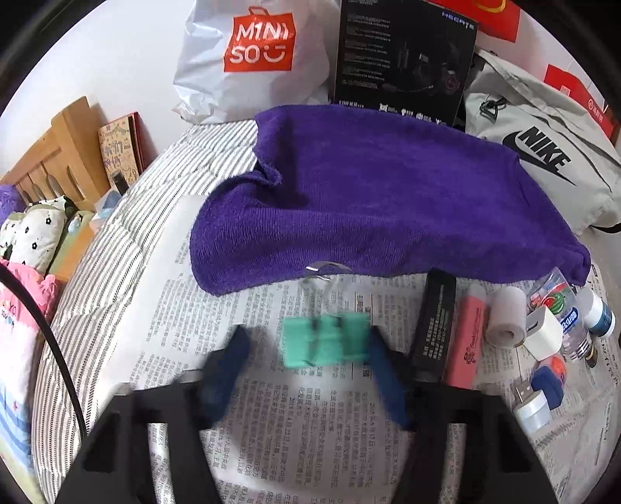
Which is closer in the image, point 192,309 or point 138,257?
point 192,309

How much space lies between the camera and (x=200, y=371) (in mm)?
75

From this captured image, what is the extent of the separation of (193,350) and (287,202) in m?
0.12

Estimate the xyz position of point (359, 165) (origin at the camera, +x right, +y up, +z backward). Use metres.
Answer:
(0.050, 0.100, -0.210)

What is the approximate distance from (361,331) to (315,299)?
3.3cm

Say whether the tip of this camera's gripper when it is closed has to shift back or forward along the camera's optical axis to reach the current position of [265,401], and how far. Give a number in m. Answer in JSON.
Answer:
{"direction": "back", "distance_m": 0.028}

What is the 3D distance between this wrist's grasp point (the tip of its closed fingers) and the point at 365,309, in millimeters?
36

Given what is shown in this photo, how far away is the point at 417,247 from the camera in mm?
126

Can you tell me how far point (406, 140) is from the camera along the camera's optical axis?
246mm

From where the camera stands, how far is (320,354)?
0.11m

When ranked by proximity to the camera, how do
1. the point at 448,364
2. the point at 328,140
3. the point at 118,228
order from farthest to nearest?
the point at 328,140
the point at 118,228
the point at 448,364

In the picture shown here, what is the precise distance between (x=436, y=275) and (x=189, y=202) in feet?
0.66

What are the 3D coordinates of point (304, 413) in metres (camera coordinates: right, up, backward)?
(-0.001, -0.069, -0.099)

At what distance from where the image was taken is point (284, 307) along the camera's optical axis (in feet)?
0.44

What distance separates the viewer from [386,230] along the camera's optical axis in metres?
0.12

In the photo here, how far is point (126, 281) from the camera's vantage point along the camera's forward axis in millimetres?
141

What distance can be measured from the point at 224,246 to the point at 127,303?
88 mm

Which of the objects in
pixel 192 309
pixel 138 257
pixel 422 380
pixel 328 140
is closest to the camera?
pixel 422 380

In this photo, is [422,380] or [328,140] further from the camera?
[328,140]

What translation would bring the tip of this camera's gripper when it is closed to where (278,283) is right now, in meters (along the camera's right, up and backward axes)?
(-0.017, 0.026, -0.012)

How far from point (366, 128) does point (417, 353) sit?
25.3 cm

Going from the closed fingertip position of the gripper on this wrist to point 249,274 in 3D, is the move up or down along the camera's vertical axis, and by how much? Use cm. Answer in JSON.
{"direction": "up", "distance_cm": 3.2}

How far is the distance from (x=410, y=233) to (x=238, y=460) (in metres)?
0.15

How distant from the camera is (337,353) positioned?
4.35 inches

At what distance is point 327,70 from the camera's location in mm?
268

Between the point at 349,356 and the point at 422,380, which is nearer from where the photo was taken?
the point at 422,380

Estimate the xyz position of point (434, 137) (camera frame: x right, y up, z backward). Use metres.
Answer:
(0.165, 0.171, -0.241)
